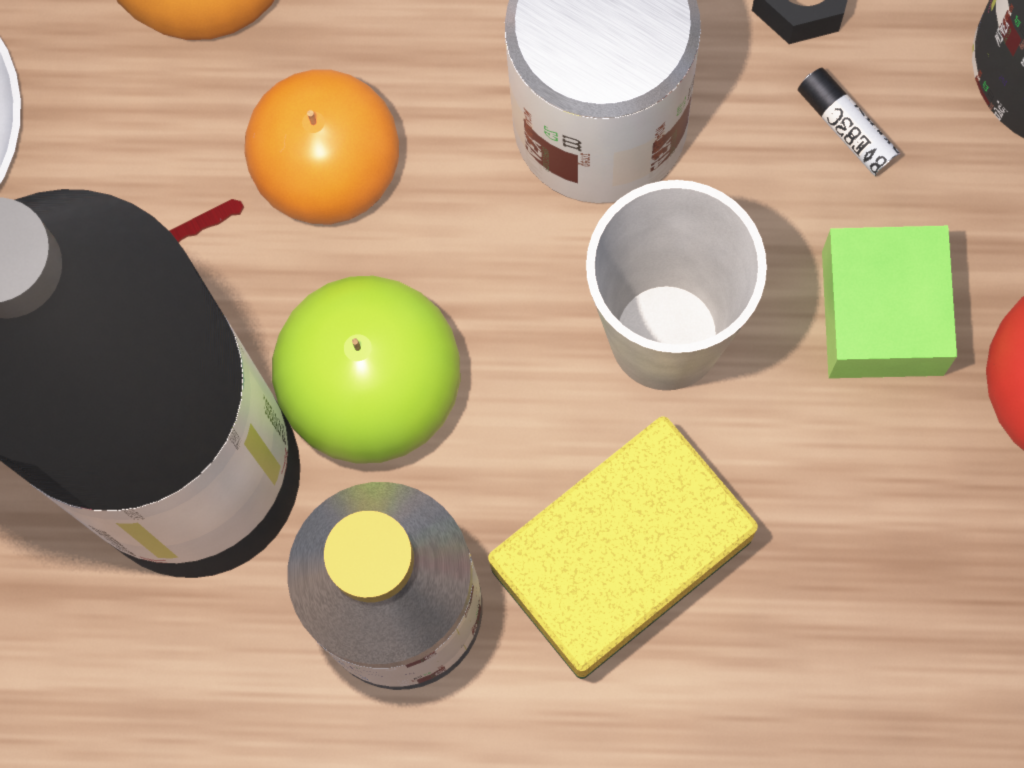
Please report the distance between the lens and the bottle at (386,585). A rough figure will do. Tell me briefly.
The bottle at (386,585) is at a depth of 737 millimeters.
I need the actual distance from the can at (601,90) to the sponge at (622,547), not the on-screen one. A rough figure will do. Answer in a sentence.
Measured in 3D, the distance from the can at (601,90) to the sponge at (622,547) is 177 millimeters.
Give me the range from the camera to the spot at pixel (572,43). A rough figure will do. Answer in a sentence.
From where the picture was taken, the spot at pixel (572,43) is about 811 millimeters away.
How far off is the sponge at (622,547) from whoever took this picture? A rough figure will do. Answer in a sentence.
The distance between the lens and the sponge at (622,547) is 843 millimeters.
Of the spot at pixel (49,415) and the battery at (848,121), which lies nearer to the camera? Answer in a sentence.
Weighing the spot at pixel (49,415) against the battery at (848,121) for camera distance, the nearer is the spot at pixel (49,415).
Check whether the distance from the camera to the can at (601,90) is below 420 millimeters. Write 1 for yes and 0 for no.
0
